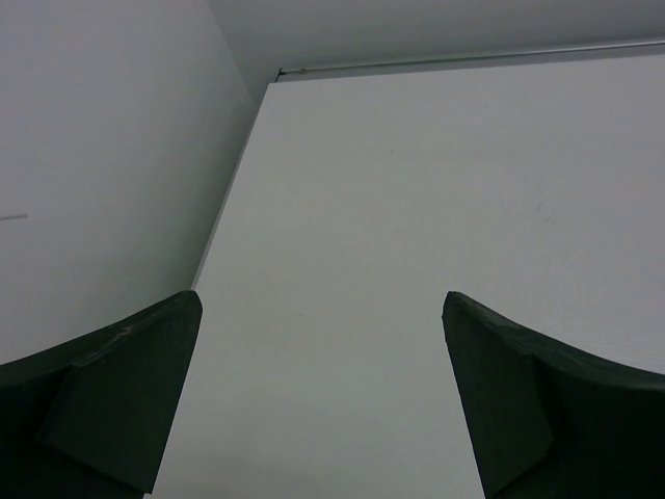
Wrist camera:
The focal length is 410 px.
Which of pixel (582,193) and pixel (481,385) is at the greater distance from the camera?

pixel (582,193)

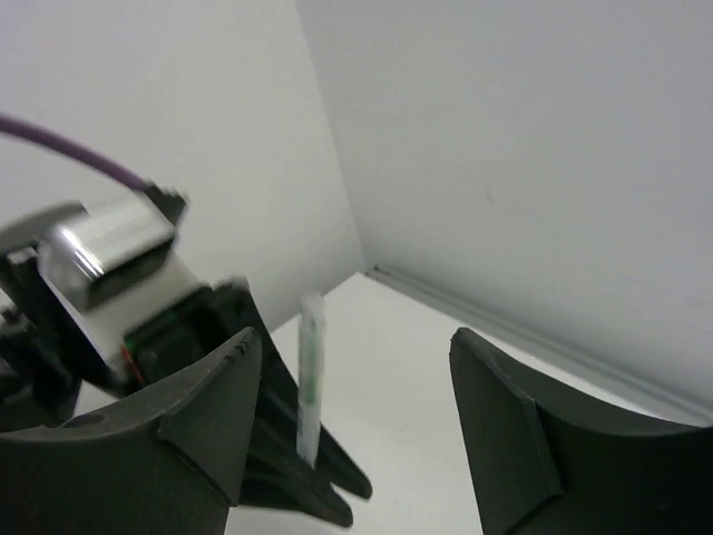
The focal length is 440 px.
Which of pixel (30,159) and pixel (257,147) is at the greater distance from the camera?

pixel (257,147)

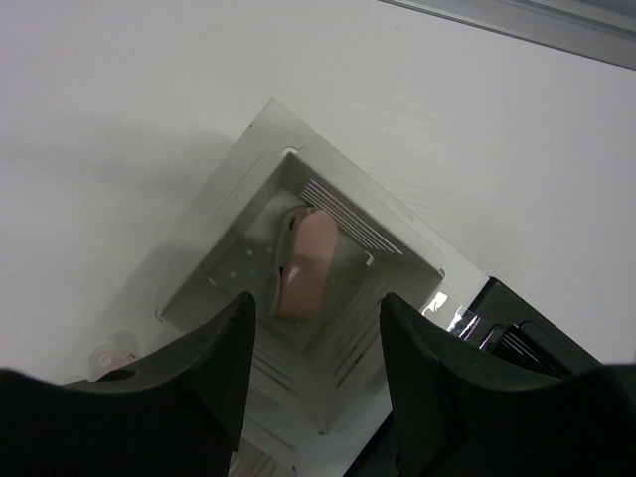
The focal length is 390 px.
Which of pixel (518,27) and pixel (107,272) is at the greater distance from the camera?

pixel (518,27)

